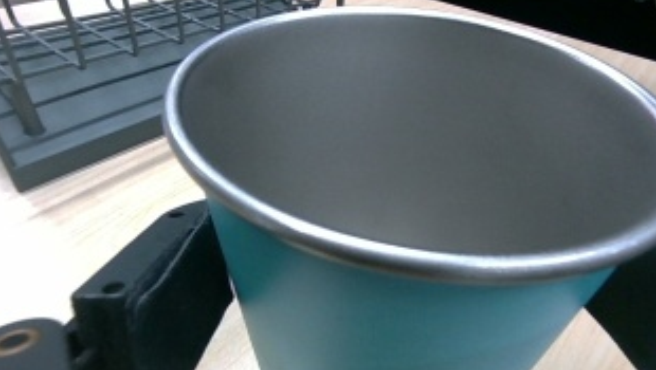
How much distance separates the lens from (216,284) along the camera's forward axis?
92mm

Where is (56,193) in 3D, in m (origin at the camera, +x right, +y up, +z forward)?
(-0.126, -0.004, 0.225)

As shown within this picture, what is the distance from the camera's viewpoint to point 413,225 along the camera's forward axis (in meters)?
0.128

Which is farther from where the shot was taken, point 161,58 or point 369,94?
point 161,58

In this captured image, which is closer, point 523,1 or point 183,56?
point 183,56

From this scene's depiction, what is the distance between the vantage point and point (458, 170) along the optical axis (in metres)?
0.115

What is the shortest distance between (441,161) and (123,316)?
0.081 m

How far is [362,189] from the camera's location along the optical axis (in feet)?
0.406

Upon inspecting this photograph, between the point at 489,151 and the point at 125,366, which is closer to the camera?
the point at 125,366

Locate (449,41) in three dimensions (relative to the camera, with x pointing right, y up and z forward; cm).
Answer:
(2.8, 3.3, 10.4)

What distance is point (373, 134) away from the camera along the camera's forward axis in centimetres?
11.8

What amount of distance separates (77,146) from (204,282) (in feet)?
0.597

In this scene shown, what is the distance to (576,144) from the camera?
3.35 inches

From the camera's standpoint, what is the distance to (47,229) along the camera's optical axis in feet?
0.676

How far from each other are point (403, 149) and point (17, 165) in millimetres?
189

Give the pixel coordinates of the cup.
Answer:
(396, 358)

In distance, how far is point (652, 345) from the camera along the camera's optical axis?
73 millimetres

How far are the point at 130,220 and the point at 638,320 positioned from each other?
196mm
